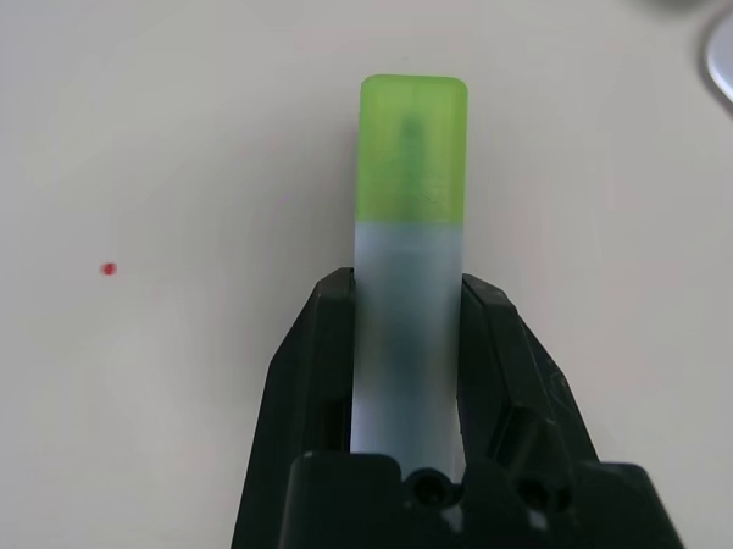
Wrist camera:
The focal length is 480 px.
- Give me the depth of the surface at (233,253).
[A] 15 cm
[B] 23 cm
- A
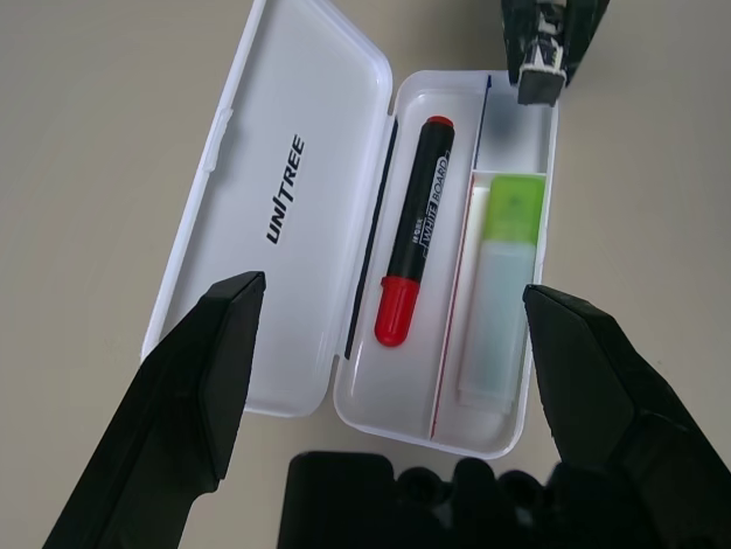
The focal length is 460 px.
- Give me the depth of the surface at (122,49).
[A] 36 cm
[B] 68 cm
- A
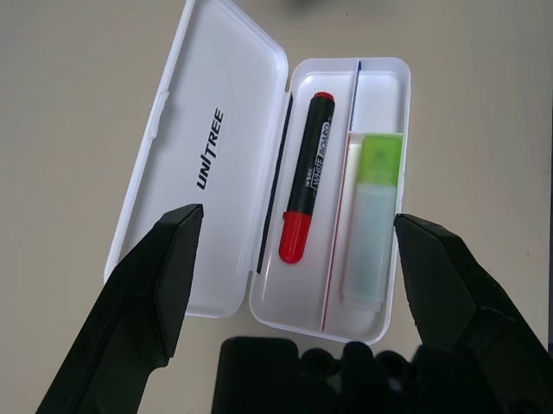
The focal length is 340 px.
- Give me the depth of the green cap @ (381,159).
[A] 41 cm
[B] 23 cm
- B
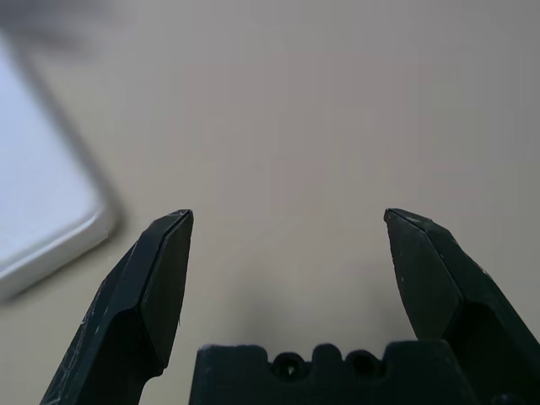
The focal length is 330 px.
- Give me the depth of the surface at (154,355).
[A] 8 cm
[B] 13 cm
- A
